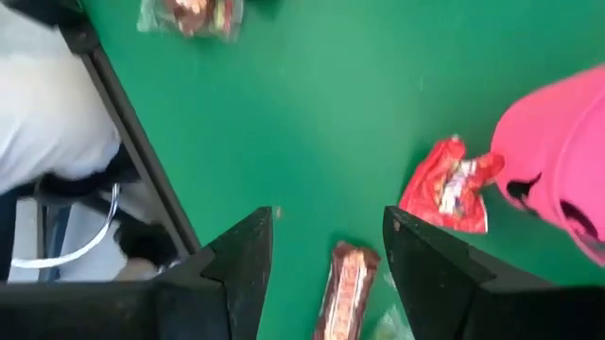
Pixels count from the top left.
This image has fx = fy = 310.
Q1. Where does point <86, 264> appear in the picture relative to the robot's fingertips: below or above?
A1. below

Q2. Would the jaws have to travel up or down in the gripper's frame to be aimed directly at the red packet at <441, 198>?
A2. down

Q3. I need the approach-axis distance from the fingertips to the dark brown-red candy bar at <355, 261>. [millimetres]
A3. 111

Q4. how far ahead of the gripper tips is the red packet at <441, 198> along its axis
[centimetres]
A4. 12.6

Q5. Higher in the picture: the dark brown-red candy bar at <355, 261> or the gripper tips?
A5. the gripper tips

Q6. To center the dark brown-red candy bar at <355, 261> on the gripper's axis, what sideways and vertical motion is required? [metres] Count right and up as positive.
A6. [+0.033, -0.102]

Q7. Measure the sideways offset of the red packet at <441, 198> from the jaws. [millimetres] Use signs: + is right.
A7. +102

